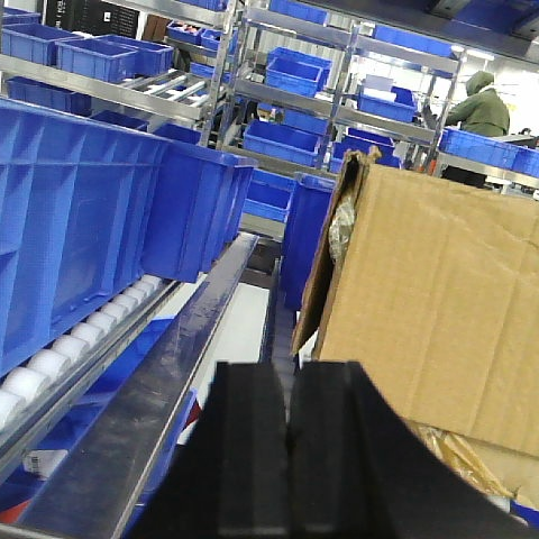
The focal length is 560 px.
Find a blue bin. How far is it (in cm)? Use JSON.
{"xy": [313, 191], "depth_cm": 65.3}
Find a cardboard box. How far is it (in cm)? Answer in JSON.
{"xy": [491, 311], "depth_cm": 34.9}
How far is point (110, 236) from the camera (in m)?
0.504
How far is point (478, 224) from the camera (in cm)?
34.6
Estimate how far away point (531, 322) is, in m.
0.346
